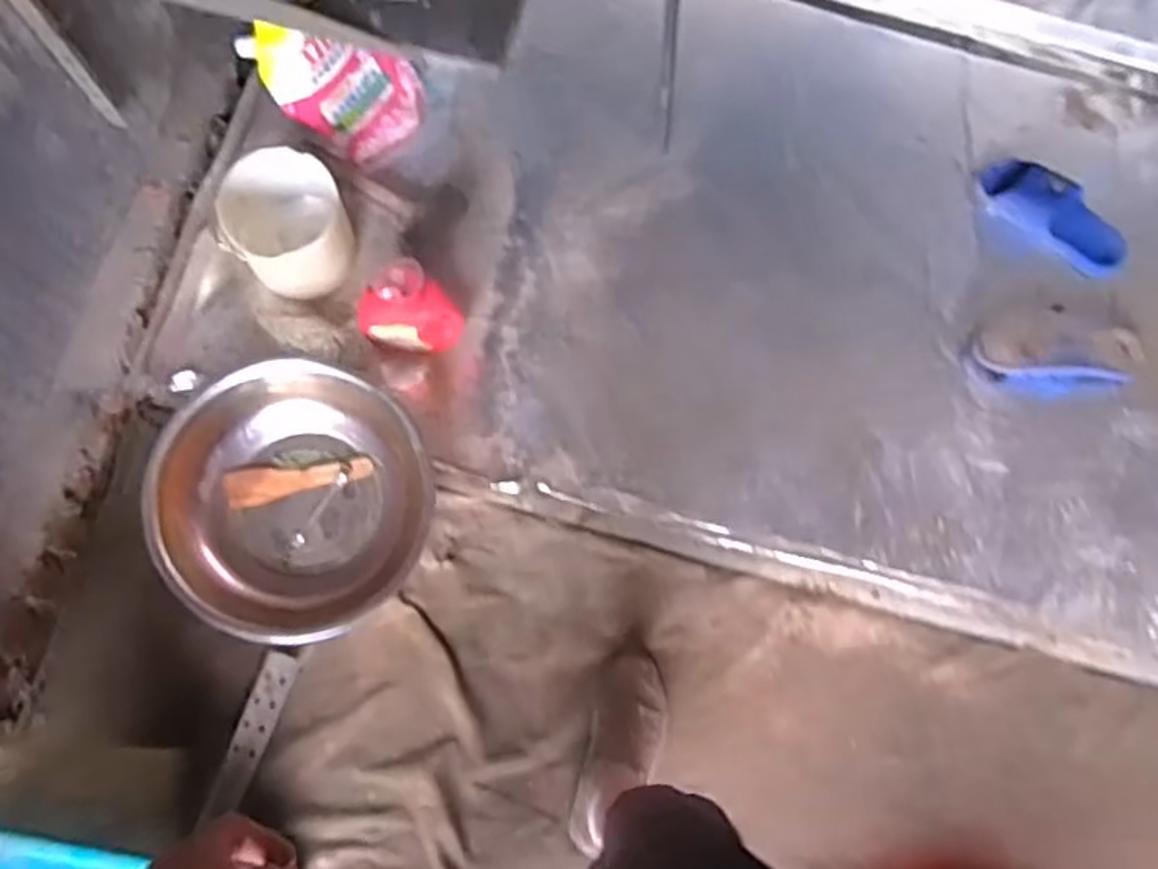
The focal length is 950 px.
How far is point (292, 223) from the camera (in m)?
1.26
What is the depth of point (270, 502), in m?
1.22
